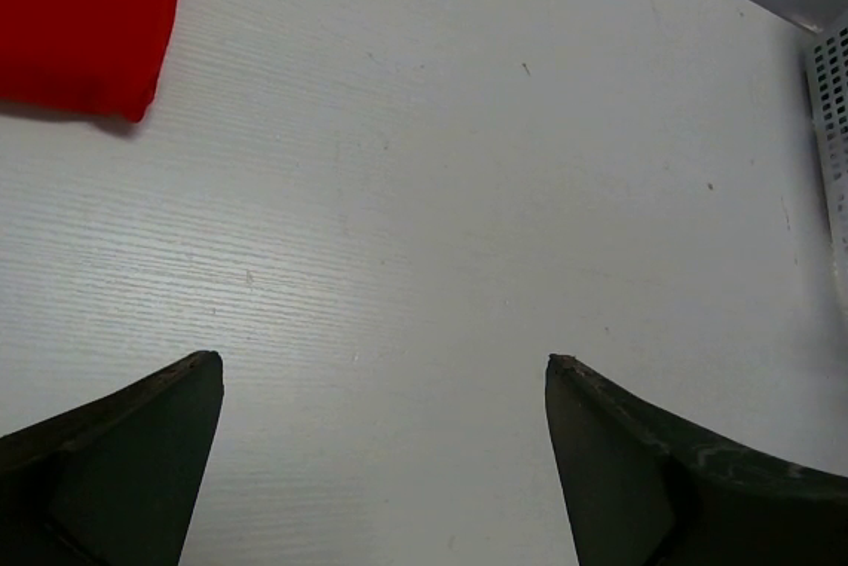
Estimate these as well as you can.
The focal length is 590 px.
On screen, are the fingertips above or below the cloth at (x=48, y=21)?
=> The fingertips appear below the cloth at (x=48, y=21) in the camera image.
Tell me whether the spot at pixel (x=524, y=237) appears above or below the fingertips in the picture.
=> The spot at pixel (x=524, y=237) appears above the fingertips in the picture.
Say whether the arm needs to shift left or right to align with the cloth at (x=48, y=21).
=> Going by the photo, left.
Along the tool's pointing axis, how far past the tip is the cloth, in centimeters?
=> Estimated 18.1 cm.
